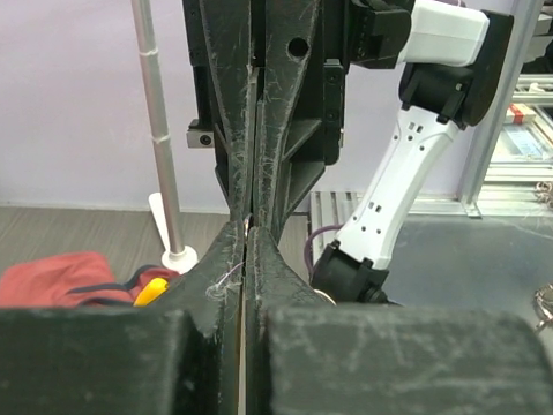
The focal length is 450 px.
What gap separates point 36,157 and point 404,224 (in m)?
0.71

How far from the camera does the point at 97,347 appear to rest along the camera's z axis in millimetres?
33

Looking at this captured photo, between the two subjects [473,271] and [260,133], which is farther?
[473,271]

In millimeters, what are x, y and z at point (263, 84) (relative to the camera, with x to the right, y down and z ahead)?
(-5, -48, 173)

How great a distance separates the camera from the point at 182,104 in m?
0.77

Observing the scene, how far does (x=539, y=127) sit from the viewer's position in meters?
1.09

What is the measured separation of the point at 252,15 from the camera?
172 millimetres

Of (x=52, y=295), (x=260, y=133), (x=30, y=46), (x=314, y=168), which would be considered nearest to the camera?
(x=260, y=133)

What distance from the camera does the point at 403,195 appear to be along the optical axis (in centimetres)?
53.7

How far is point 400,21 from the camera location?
0.30 meters

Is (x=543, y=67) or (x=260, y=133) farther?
(x=543, y=67)

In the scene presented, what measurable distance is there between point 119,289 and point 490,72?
556 millimetres

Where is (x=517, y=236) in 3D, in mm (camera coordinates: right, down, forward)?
(415, 50, 805)

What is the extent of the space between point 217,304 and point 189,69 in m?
0.71

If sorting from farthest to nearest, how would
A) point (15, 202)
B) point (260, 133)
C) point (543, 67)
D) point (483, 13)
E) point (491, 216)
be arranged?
1. point (543, 67)
2. point (15, 202)
3. point (491, 216)
4. point (483, 13)
5. point (260, 133)

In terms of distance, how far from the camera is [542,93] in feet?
3.87

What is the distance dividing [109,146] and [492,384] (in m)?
0.87

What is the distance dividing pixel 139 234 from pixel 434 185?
55.6 cm

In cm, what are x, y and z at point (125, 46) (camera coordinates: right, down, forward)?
(-24.8, -26.4, 71.1)

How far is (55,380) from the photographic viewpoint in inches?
1.24

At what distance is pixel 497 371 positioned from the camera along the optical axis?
0.03m

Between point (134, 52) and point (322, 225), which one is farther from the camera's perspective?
point (322, 225)

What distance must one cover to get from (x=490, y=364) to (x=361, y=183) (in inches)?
34.33
